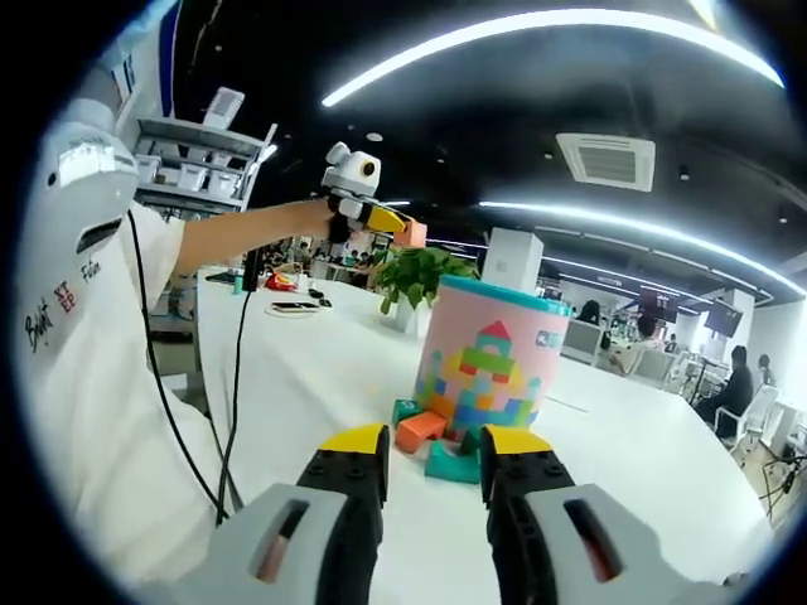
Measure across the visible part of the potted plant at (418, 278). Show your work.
Actual size ≈ 30.7 cm
Edge pixels: (381, 311), (448, 253)
Size in the image = √((448 − 381)² + (311 − 253)²) = 89 px
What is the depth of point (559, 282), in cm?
538.7
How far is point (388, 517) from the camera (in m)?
0.166
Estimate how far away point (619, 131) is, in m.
1.507
